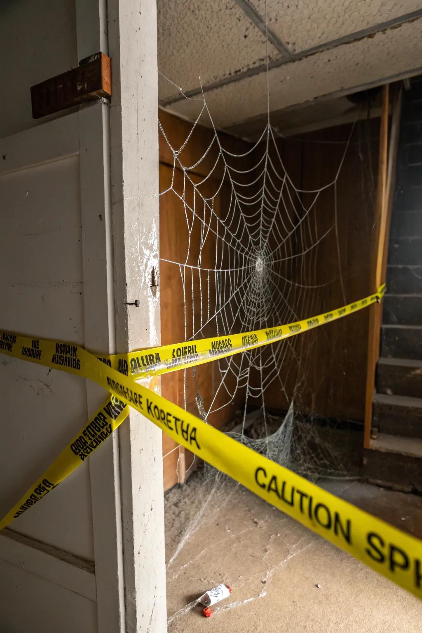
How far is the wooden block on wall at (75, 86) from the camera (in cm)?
98.4
